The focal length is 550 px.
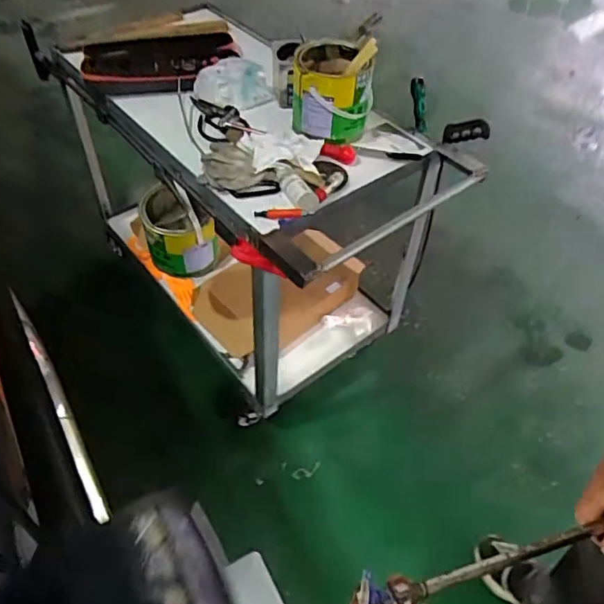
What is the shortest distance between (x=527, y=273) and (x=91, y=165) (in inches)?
55.76

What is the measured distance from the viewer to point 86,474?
1100 millimetres

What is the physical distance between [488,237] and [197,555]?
5.364 feet

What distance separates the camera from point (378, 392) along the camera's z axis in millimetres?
1514

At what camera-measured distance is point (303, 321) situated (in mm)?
1531

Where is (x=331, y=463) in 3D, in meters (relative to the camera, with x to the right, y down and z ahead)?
(0.075, 0.408, 1.387)

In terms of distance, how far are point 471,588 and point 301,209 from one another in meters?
0.88

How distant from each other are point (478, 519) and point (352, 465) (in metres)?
0.33

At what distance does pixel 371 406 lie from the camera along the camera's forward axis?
4.887ft

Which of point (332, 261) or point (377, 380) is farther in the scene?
point (377, 380)

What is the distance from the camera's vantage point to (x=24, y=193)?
2031 millimetres

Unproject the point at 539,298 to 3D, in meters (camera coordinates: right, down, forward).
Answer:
(0.750, -0.010, 1.725)

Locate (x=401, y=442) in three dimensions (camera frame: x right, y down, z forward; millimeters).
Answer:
(261, 368, 1439)

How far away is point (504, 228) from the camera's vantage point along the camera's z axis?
1.79 meters

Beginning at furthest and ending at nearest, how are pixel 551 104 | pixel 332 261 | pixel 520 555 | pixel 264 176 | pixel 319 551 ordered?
pixel 551 104 → pixel 319 551 → pixel 264 176 → pixel 332 261 → pixel 520 555

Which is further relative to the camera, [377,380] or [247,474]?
[377,380]

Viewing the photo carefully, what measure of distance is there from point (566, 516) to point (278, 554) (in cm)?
70.0

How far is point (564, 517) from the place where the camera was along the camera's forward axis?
1.33 metres

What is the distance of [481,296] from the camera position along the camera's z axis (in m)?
1.69

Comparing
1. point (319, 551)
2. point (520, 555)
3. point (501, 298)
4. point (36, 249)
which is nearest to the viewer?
point (520, 555)

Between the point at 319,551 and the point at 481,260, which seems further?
the point at 481,260

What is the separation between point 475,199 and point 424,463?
897 millimetres

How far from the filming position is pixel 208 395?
57.69 inches
